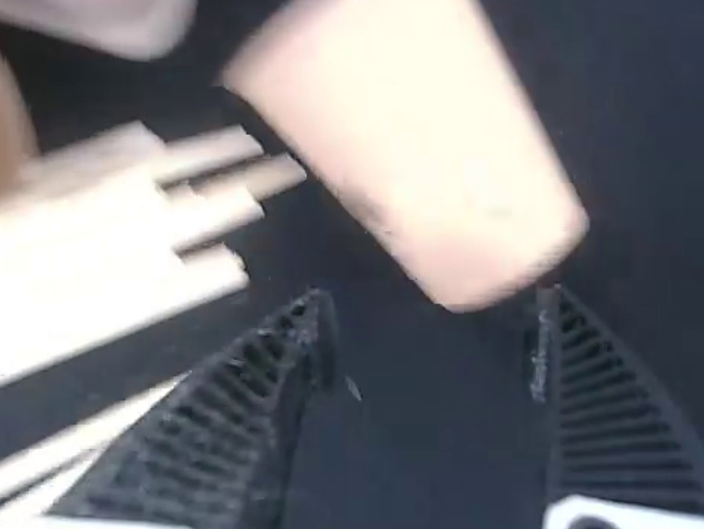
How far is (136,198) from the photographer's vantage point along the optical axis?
0.747 ft

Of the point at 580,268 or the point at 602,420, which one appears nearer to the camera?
the point at 602,420

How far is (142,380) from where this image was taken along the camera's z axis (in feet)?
0.75

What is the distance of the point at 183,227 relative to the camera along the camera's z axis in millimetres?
228

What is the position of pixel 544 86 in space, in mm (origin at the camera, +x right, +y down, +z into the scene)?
(68, -63, 234)

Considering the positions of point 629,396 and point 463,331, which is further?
point 463,331

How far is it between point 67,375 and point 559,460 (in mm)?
180

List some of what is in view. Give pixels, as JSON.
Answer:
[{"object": "paper cup", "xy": [407, 157]}]

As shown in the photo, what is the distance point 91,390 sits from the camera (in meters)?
0.23

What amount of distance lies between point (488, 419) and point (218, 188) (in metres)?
0.12

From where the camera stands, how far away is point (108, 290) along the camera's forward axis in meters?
0.23

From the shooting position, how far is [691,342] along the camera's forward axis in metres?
0.24

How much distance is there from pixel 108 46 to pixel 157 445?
0.17m

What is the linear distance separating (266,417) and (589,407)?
0.05 metres

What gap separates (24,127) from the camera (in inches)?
8.92

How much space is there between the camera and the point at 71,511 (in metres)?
0.09

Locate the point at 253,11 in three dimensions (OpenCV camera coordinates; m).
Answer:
(-0.033, -0.085, 0.229)

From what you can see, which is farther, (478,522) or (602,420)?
(478,522)
